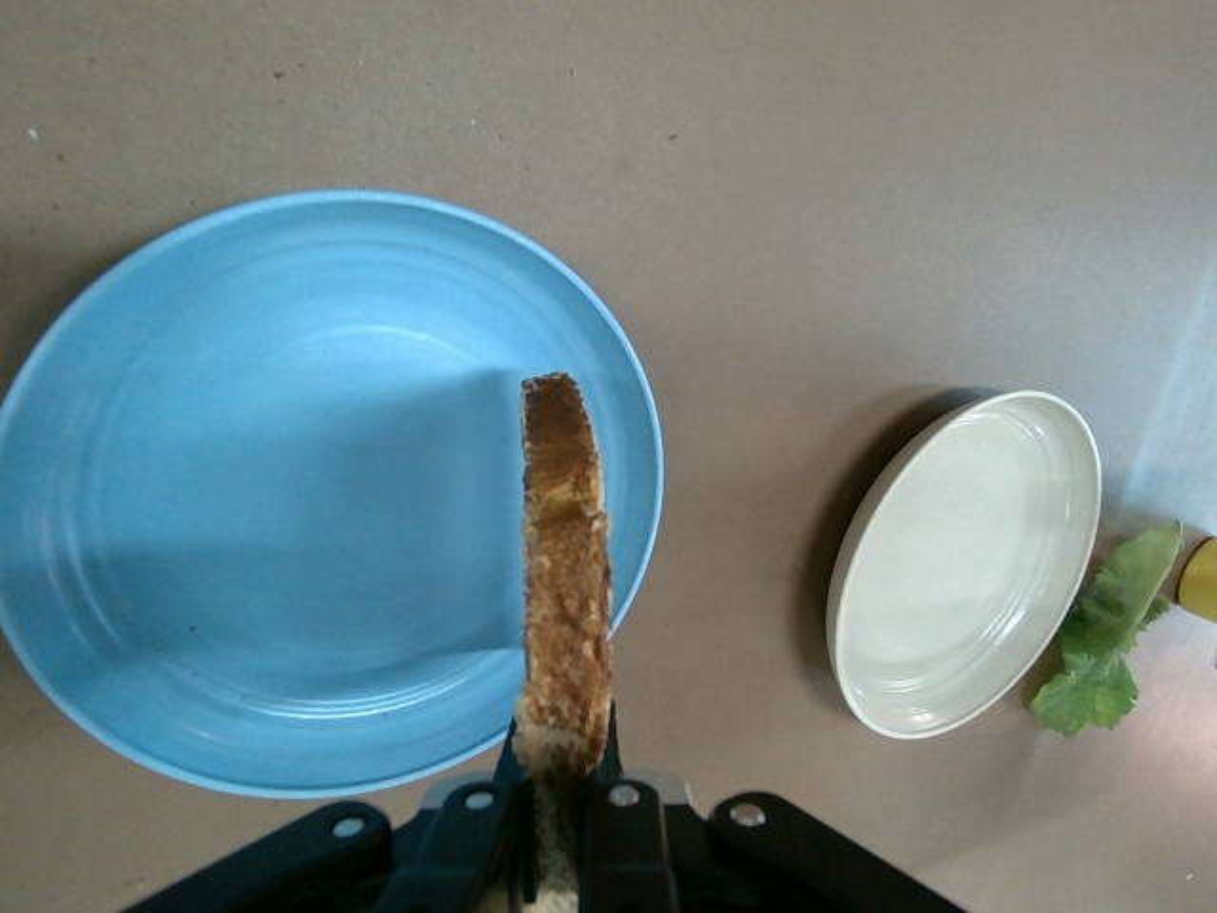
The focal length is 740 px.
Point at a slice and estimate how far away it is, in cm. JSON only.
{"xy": [565, 605], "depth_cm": 11.7}
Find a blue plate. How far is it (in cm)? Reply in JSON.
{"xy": [229, 514], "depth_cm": 22.6}
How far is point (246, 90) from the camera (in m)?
0.205
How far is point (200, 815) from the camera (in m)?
0.259
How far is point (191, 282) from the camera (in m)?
0.199
